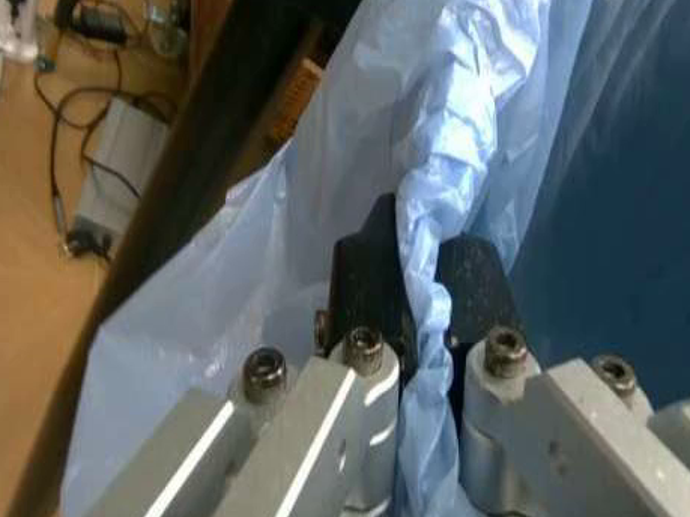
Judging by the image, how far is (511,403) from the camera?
0.08 m

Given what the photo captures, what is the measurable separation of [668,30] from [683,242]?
0.235 feet

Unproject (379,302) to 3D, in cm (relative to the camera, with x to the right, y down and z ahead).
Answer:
(0.7, 0.7, 10.2)

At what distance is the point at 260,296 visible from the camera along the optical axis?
15.4 cm

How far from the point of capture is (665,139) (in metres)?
0.18

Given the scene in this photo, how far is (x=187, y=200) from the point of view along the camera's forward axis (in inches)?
12.11

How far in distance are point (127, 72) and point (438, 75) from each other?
115.0 cm

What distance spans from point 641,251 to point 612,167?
0.116ft

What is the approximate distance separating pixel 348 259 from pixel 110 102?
107.3 cm

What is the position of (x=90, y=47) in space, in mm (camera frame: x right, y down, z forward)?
(-558, -350, 1073)

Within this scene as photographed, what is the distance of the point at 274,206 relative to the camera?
0.509 ft

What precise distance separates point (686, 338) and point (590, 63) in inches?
4.32

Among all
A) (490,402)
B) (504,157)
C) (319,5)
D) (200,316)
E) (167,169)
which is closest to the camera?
(490,402)

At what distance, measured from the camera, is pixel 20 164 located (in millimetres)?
869

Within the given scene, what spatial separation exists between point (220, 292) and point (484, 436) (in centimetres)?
9.5

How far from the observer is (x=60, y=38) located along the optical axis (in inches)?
39.75

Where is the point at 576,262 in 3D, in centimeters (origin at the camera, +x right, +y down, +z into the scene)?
(10.4, 0.1, 21.3)

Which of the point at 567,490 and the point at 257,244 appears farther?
the point at 257,244

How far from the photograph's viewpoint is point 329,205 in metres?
0.14

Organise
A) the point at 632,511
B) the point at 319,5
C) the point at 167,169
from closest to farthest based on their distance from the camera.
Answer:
1. the point at 632,511
2. the point at 319,5
3. the point at 167,169

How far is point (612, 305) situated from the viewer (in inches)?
8.54

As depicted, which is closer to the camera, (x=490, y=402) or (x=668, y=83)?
(x=490, y=402)

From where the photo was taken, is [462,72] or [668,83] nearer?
[462,72]
